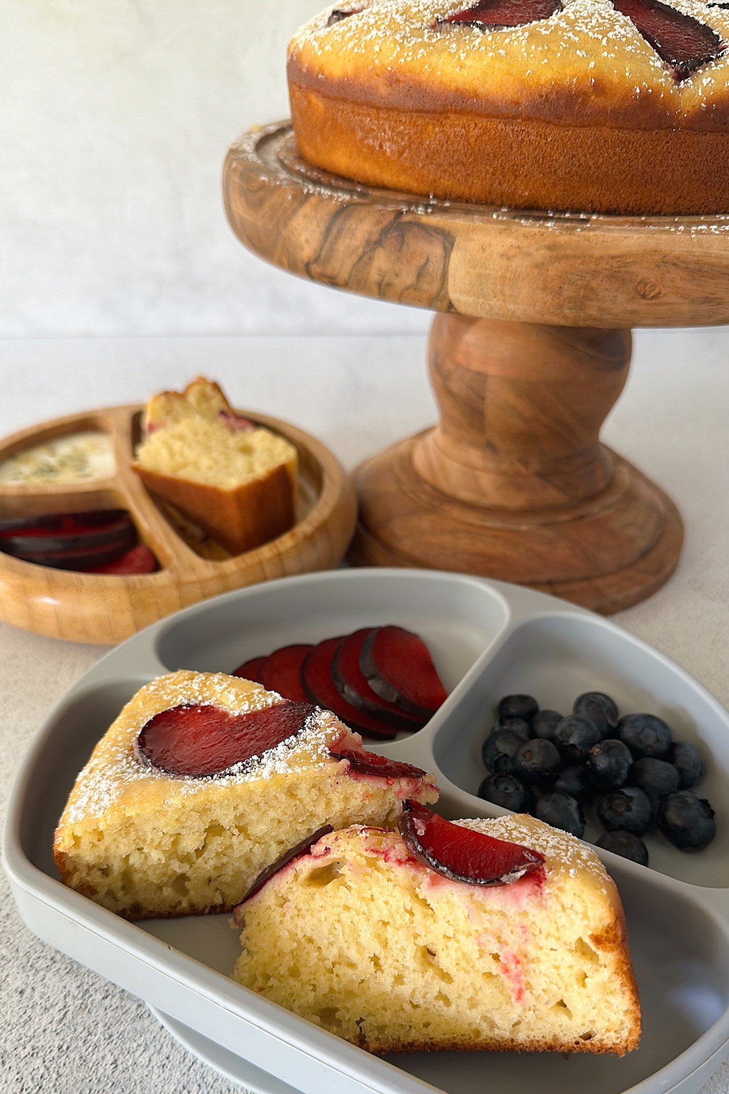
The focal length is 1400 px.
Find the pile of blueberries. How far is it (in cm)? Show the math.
Pixel: (597, 772)
Edge pixels: (487, 737), (713, 812)
Span in pixels = √((713 − 487)² + (812 − 737)²) = 238 px
Actual span ≈ 6.5 cm
Distance from the camera = focal length × actual span / span in pixels = 1400 × 6.5 / 238 = 38.2 cm
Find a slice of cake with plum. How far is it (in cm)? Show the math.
Pixel: (446, 940)
Edge pixels: (236, 917), (629, 956)
Span in pixels = √((629 − 236)² + (956 − 917)²) = 395 px
Actual span ≈ 9.1 cm
Distance from the camera = focal length × actual span / span in pixels = 1400 × 9.1 / 395 = 32.3 cm
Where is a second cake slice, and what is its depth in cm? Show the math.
Pixel: (214, 795)
Edge pixels: (57, 838), (424, 772)
Span in pixels = √((424 − 57)² + (838 − 772)²) = 373 px
Actual span ≈ 9.3 cm
Distance from the camera = focal length × actual span / span in pixels = 1400 × 9.3 / 373 = 34.9 cm
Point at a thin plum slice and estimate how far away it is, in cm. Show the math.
Pixel: (216, 737)
Edge pixels: (134, 750), (312, 713)
Span in pixels = √((312 − 134)² + (750 − 713)²) = 182 px
Actual span ≈ 4.6 cm
Distance from the camera = focal length × actual span / span in pixels = 1400 × 4.6 / 182 = 35.4 cm
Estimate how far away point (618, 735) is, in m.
0.394
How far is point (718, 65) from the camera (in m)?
0.385
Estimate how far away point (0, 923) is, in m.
0.370
